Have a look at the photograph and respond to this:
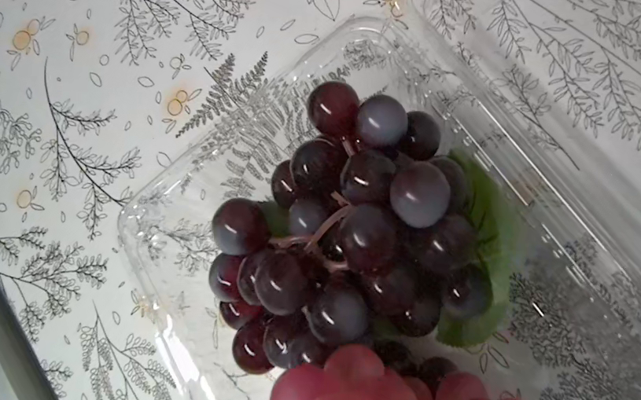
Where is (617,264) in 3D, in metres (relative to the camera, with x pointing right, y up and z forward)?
(0.118, -0.023, 0.200)

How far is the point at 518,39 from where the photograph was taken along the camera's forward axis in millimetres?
231

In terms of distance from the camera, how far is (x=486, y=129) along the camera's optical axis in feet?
0.746

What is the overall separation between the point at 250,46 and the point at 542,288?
17.8 centimetres

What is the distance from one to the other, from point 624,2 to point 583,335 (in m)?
0.137

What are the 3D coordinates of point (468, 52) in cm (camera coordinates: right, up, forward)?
(7.0, 6.5, 23.8)

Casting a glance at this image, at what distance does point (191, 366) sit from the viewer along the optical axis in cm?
24.7

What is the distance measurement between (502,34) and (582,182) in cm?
7.3

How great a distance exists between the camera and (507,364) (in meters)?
0.206

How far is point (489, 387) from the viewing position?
0.206m

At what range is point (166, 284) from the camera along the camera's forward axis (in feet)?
0.851

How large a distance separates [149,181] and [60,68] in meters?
0.092

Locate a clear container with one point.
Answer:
(166, 211)

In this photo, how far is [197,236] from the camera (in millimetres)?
260

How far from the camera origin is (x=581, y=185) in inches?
8.27
